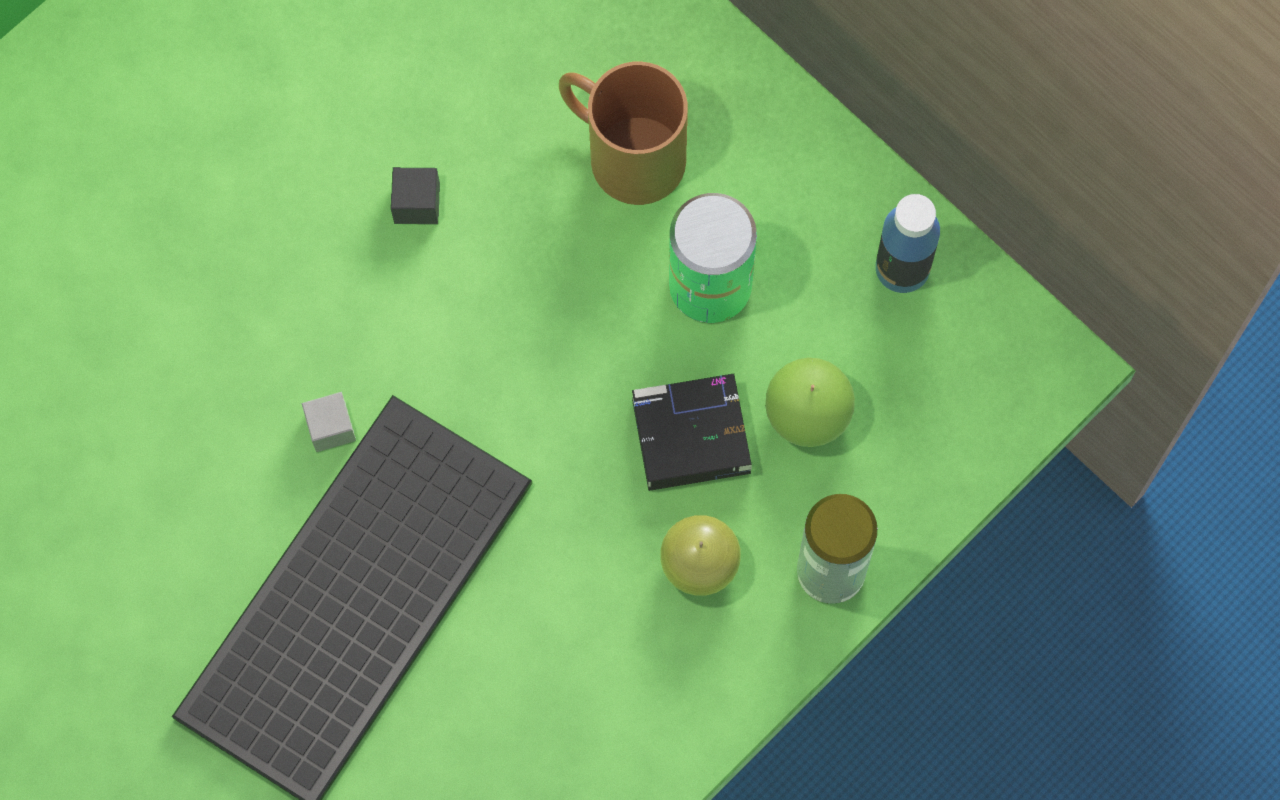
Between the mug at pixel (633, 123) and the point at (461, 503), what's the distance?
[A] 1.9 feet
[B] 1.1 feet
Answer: [B]
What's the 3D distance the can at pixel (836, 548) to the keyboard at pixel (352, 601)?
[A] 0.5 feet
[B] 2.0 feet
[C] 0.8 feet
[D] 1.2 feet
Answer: [D]
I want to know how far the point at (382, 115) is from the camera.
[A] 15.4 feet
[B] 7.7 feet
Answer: [B]
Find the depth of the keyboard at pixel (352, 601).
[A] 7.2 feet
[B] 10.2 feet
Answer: [A]
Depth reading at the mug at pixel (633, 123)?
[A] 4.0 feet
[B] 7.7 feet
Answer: [B]
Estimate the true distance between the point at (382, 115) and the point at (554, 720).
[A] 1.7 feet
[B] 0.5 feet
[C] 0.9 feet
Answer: [A]
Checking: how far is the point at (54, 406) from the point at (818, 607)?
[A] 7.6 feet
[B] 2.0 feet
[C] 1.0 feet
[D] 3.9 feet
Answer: [B]
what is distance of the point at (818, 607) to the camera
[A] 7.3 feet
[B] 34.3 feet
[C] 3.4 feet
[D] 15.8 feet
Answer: [A]
